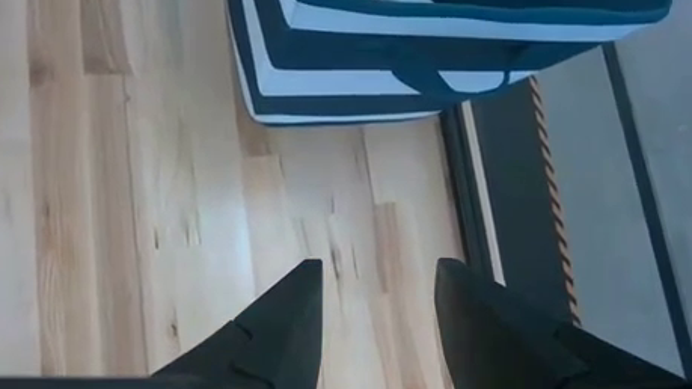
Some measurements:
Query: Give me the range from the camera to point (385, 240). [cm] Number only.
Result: 50.6
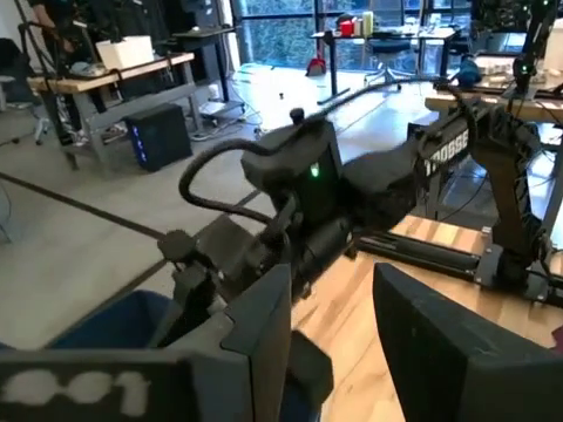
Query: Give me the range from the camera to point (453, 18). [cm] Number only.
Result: 429.2
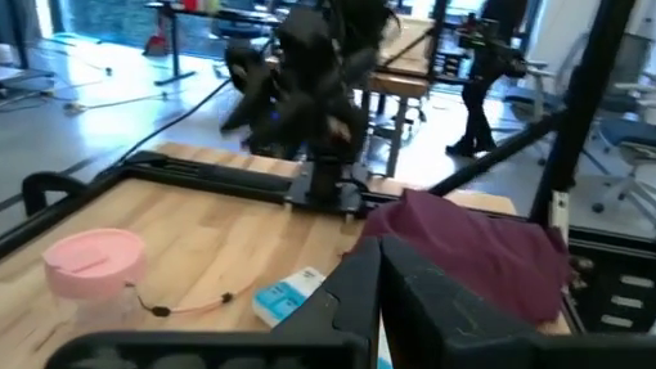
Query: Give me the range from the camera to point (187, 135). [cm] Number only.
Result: 332.7
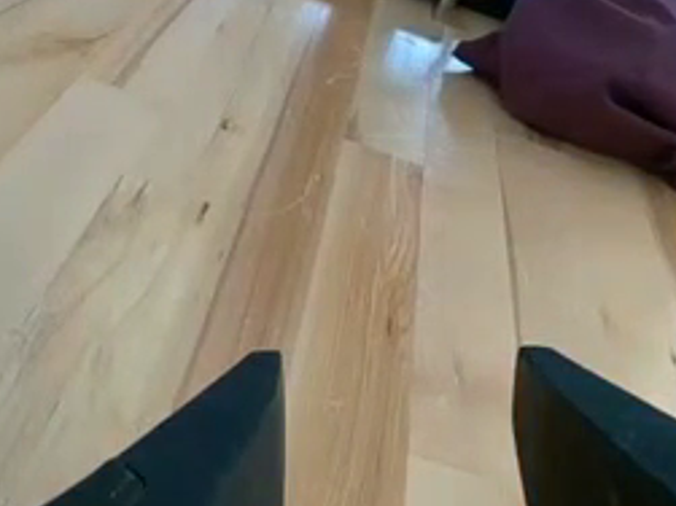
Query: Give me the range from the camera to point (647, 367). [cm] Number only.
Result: 37.9
